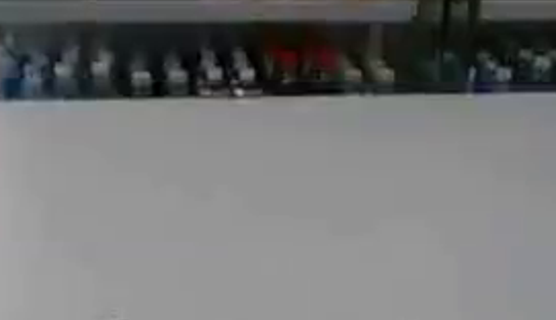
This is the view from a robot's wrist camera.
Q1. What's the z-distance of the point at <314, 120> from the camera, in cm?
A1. 55.8 cm

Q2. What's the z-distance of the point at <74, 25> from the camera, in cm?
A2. 148.3 cm

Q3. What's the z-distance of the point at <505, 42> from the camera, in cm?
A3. 160.3 cm

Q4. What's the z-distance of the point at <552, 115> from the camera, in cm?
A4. 59.8 cm

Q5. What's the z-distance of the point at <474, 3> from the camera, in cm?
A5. 126.4 cm

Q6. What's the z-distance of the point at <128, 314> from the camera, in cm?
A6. 31.5 cm

